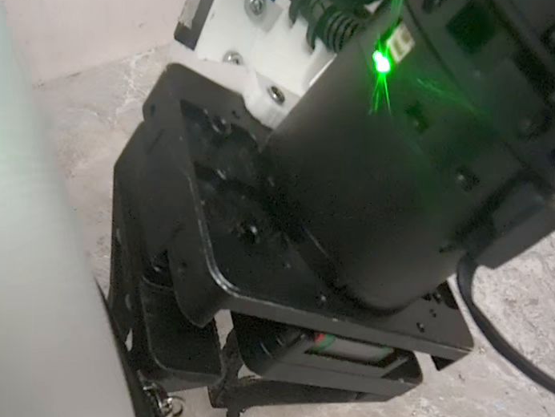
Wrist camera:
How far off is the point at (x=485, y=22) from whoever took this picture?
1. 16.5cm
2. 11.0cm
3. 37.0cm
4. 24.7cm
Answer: 2
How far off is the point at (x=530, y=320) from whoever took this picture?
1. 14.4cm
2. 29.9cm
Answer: 2
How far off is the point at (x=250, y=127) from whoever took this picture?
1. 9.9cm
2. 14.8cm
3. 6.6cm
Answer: 2
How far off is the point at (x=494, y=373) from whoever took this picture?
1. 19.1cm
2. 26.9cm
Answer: 2
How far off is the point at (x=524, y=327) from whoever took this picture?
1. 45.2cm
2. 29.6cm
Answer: 2
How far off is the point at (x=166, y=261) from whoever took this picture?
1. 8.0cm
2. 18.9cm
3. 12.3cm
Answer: 3
